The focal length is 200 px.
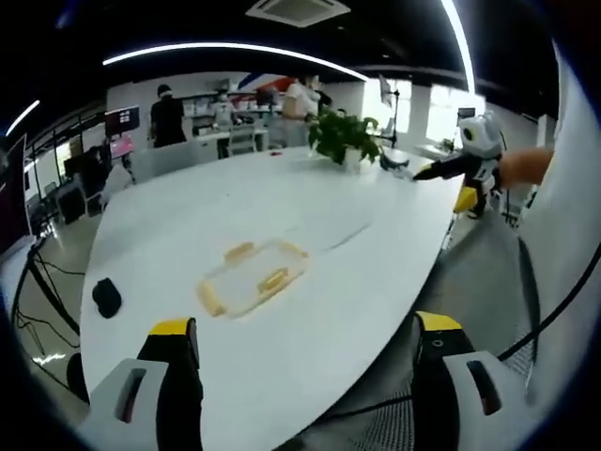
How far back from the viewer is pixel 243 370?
7.28 inches

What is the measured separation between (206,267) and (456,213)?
1.428 ft

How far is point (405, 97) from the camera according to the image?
445.9 cm

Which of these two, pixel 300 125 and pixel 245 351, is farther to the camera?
pixel 300 125

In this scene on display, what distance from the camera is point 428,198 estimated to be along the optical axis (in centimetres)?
68.6

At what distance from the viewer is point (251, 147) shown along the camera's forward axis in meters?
2.88

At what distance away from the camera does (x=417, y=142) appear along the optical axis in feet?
15.58

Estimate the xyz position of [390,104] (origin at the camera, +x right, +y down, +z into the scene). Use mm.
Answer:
(1066, -1519, 1996)

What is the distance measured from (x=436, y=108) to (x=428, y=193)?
18.130 ft

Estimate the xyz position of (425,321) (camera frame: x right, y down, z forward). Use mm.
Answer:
(66, 52, 85)

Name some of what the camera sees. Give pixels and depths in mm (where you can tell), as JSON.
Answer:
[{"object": "clear plastic food container", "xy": [252, 279]}, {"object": "potted plant", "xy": [343, 139], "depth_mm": 811}, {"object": "white desk", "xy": [310, 310], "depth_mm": 273}, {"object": "black mouse", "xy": [106, 297]}]

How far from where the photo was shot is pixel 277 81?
4.75m

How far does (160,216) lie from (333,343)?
1.894 feet

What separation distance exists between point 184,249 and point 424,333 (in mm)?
437

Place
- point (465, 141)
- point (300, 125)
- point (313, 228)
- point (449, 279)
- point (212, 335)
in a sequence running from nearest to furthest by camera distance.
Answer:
point (212, 335) < point (465, 141) < point (449, 279) < point (313, 228) < point (300, 125)

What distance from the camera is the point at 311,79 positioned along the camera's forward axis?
5.180 feet

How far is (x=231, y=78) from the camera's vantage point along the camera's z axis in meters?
3.98

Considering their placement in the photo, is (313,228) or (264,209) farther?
(264,209)
